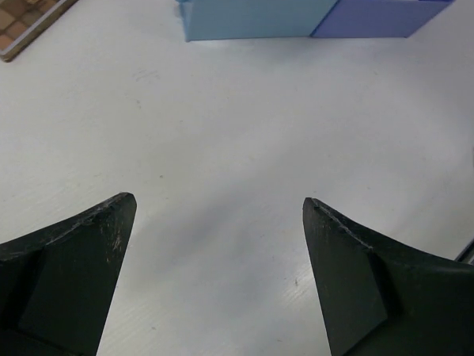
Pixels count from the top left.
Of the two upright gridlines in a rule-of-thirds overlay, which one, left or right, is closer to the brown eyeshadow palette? left
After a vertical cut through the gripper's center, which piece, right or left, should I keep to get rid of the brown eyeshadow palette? right
